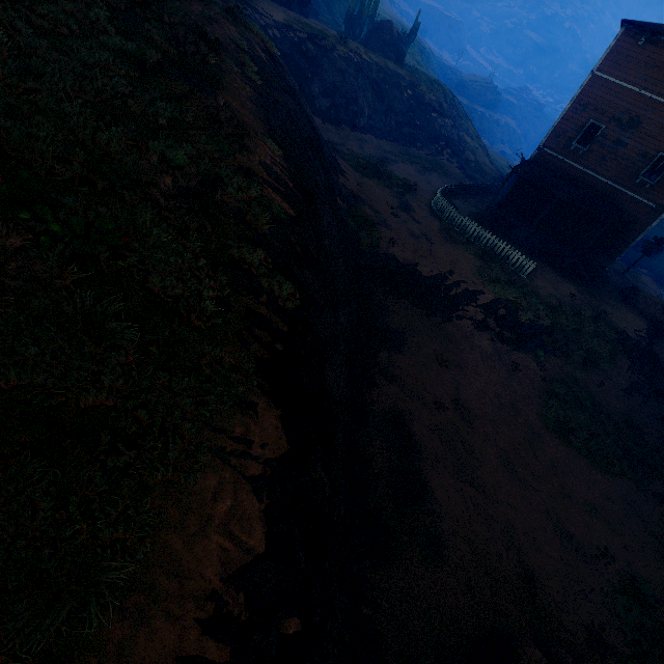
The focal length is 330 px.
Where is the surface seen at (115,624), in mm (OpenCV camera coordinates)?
(-1595, 2153, 2447)

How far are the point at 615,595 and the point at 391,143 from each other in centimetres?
3450

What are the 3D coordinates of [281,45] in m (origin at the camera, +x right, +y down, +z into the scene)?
(-3.98, -22.68, 26.25)

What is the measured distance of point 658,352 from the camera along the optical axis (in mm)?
19469

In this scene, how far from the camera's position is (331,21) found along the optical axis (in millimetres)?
48750

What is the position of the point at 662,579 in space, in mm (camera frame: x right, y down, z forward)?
(10070, 7540, 10117)

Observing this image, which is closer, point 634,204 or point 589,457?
point 589,457

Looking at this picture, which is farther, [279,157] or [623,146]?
[623,146]

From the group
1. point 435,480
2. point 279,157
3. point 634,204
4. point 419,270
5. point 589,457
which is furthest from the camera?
point 634,204

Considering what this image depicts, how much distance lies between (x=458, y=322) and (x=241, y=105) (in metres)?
12.2

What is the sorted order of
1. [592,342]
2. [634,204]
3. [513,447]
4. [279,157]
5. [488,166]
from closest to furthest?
[279,157], [513,447], [592,342], [634,204], [488,166]

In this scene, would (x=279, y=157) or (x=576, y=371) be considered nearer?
(x=279, y=157)

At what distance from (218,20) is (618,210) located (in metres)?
23.0

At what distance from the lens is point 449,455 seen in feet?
35.0

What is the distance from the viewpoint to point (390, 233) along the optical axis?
17.0 metres

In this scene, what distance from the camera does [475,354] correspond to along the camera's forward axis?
49.0 feet

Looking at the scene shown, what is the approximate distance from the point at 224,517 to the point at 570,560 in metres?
11.1

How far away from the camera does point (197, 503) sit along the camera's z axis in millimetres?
3193

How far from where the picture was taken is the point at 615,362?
1759 cm

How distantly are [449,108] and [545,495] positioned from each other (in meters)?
42.5

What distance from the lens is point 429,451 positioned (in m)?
10.5

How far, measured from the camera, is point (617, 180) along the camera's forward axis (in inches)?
762

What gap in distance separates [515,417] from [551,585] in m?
5.62
